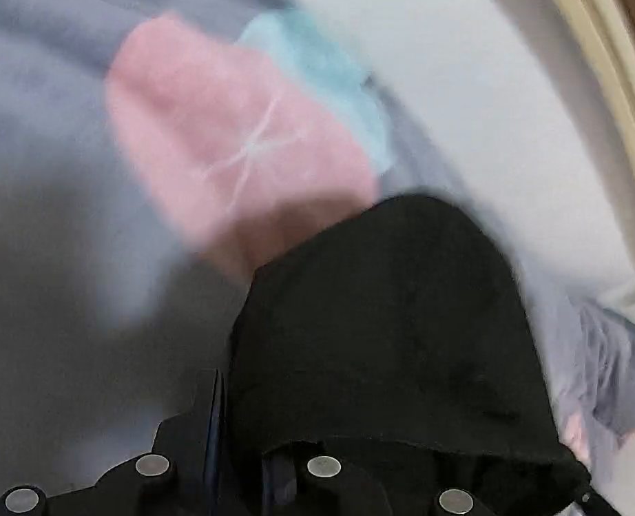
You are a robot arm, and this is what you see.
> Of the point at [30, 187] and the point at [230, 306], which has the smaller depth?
point at [30, 187]
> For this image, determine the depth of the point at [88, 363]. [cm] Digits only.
16.4
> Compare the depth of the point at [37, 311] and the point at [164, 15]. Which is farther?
point at [164, 15]
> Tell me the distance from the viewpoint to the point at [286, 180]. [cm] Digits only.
28.6
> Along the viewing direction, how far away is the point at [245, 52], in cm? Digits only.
28.9
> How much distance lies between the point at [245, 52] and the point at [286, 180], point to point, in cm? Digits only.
10.6
